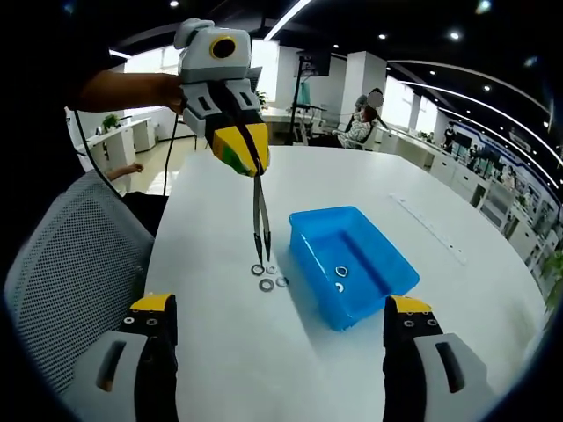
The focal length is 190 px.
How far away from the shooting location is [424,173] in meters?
0.789

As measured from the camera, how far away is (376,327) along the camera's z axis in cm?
17.6

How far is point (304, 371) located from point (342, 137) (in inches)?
96.83

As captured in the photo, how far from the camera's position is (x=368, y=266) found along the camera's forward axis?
0.830ft

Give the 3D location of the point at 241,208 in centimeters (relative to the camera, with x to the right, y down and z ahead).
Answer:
(-8.0, -1.2, 35.6)

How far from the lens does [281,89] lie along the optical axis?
11.538ft

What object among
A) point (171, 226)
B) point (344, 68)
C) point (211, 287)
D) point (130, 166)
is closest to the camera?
point (211, 287)

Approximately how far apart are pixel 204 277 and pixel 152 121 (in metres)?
4.661

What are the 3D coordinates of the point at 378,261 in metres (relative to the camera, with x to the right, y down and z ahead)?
(0.142, 0.069, 0.243)

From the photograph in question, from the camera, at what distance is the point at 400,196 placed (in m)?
0.483

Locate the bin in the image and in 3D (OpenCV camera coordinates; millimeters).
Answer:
(378, 255), at (141, 59, 244)

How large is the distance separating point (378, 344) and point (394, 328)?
0.143m

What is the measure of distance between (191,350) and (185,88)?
0.270 meters

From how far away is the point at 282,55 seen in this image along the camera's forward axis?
3.041 meters

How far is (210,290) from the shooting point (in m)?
0.205

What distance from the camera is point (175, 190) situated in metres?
0.392

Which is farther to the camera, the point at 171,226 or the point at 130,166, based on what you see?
the point at 130,166

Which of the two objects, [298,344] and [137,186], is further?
[137,186]
